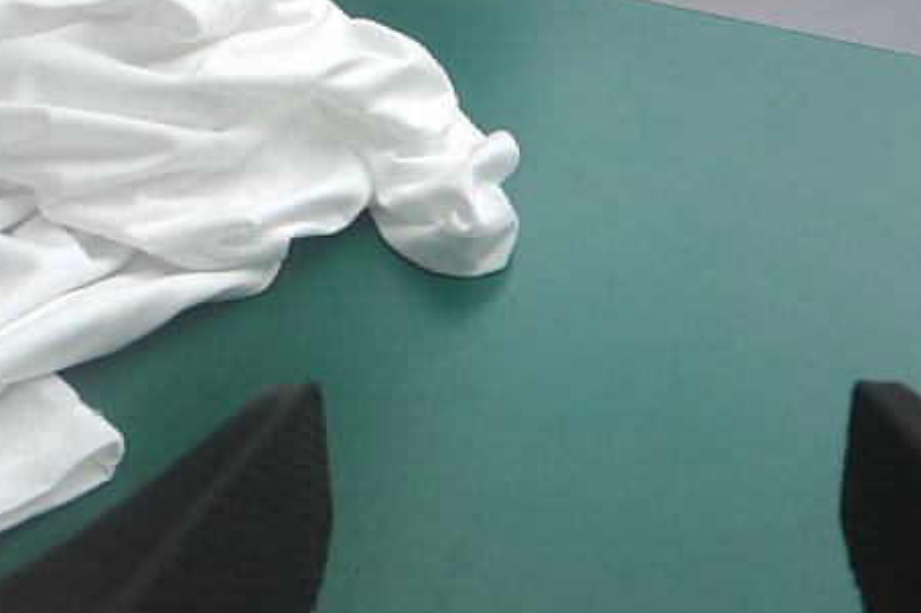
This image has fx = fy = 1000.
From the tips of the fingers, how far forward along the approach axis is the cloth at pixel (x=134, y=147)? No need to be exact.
Along the tool axis, the cloth sits beyond the tool tip by 0.24 metres.
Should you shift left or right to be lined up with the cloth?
With the gripper as reference, the cloth sits to the left.
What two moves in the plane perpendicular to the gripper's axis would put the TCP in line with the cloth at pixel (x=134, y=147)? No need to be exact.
To line the gripper up with the cloth at pixel (x=134, y=147) in its own frame, it should move 0.16 metres to the left and 0.04 metres down.
